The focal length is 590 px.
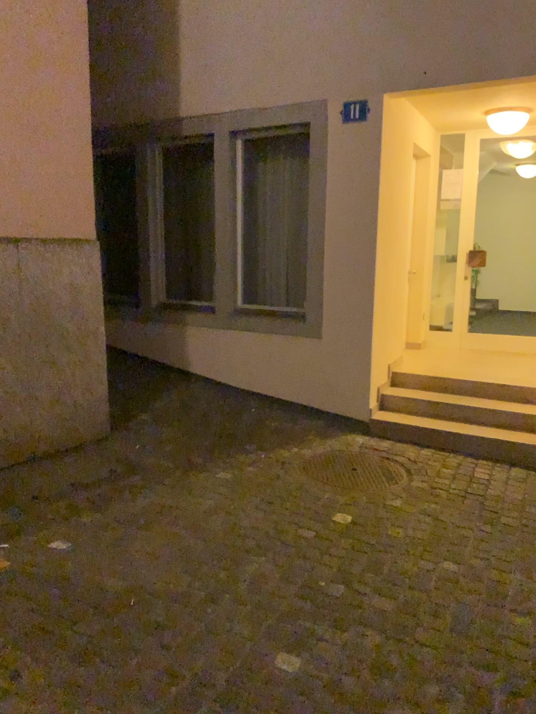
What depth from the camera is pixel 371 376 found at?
486 centimetres

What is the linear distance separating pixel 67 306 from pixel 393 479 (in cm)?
241

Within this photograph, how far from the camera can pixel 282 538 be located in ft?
9.51

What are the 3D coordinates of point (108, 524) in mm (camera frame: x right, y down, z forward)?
(-781, 867, 2934)

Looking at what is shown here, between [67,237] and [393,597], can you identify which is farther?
[67,237]

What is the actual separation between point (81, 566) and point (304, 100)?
3842mm

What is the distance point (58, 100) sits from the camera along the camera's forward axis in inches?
149

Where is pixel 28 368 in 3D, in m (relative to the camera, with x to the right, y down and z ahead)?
(-1.52, 0.12, 3.77)

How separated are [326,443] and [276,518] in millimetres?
1317

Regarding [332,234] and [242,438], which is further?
[332,234]

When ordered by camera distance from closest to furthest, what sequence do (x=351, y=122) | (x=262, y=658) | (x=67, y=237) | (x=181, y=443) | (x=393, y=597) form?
(x=262, y=658) < (x=393, y=597) < (x=67, y=237) < (x=181, y=443) < (x=351, y=122)

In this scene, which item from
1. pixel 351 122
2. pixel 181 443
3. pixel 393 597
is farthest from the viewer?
pixel 351 122

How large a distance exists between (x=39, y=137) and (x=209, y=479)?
238 centimetres

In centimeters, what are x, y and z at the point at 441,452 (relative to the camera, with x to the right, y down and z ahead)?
(125, 74, 426)

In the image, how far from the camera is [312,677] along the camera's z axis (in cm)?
201

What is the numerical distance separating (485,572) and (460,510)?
0.64 meters

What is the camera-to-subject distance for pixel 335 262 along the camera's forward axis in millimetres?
4789

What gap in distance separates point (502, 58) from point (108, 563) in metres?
3.97

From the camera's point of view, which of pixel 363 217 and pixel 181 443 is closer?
pixel 181 443

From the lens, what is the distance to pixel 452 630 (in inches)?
89.8

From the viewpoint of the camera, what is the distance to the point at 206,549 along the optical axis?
2744mm

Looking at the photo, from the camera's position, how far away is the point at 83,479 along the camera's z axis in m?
3.50

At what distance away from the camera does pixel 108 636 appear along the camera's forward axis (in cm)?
210
